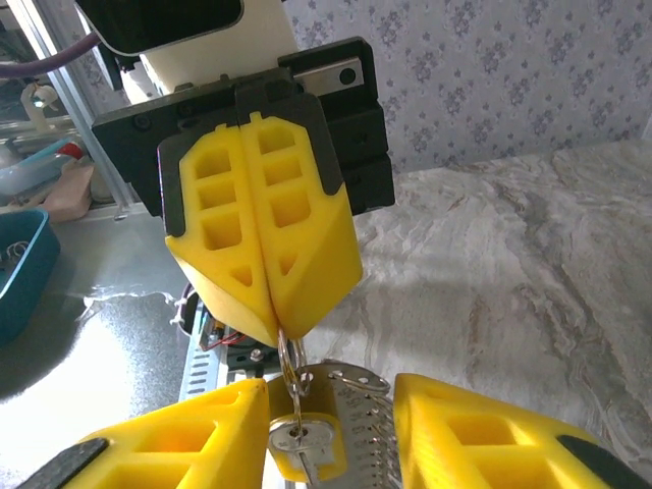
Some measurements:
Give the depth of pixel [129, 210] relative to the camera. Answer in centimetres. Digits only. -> 71.0
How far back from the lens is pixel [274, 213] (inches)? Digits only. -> 4.3
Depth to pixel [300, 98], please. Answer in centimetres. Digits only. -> 12.5
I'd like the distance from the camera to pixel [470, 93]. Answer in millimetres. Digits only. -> 687
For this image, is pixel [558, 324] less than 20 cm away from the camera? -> no
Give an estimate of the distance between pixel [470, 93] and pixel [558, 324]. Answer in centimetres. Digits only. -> 43.4
